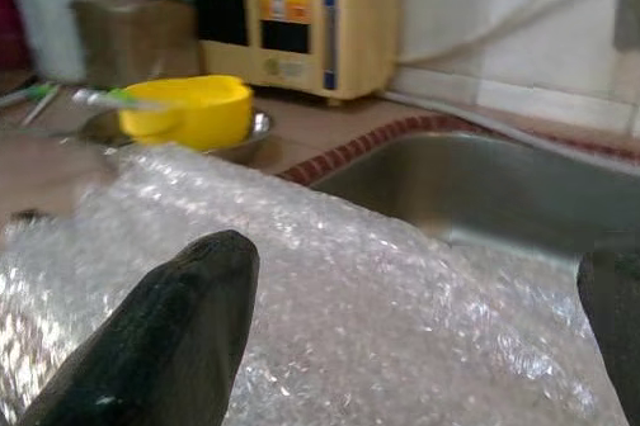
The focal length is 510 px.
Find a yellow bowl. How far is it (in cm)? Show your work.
Location: (208, 117)
Endpoints: (120, 112), (250, 112)
Span in the image = 250 - 120 = 130 px
Real span: about 10.4 cm
Depth = focal length * real span / span in the image = 510 * 10.4 / 130 = 40.8 cm
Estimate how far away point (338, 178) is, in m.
0.489
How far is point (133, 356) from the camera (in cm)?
6.0
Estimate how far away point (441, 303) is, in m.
0.228
